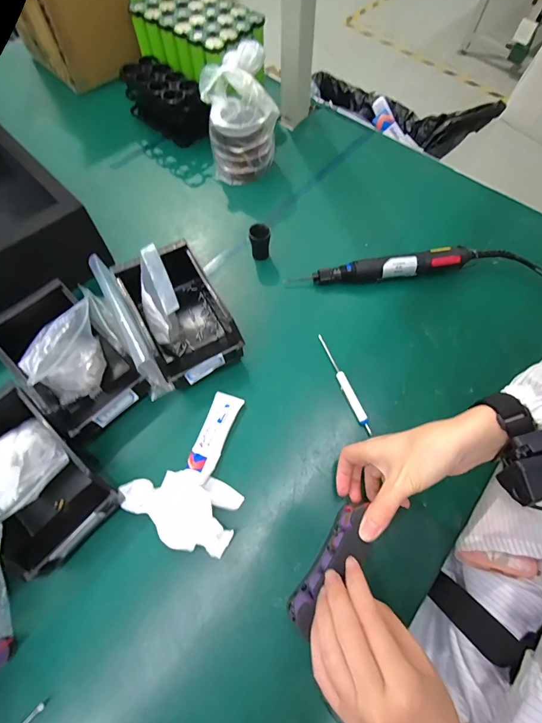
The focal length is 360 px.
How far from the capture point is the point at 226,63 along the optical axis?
530 mm

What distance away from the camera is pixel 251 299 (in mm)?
540

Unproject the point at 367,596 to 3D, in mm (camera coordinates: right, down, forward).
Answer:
(73, 175, 274)

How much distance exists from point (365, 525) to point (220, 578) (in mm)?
182

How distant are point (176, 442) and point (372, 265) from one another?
374mm

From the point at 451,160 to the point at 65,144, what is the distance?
2.340 m

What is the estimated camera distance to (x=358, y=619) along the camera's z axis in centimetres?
25.9

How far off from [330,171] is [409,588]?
0.651 meters

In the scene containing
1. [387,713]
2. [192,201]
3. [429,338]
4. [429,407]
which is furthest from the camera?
[192,201]

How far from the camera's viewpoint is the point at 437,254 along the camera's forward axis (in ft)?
1.740

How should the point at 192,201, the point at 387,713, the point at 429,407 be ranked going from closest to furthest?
the point at 387,713, the point at 429,407, the point at 192,201

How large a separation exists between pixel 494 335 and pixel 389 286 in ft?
0.552

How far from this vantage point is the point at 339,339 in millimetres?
502

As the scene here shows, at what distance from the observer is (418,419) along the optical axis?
0.454m

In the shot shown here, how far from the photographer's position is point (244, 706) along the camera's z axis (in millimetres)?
358

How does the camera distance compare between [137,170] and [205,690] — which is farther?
[137,170]

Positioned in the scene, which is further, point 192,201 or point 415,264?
point 192,201

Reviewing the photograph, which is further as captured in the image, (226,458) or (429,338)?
(429,338)

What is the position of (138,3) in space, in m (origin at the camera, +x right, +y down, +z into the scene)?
(-0.238, -0.649, 0.631)

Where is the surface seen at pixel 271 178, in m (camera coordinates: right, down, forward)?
(0.003, -0.346, 0.662)

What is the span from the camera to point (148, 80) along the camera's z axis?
1.970 feet

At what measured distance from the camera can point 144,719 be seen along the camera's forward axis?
0.356 metres

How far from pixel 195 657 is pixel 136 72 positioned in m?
0.844
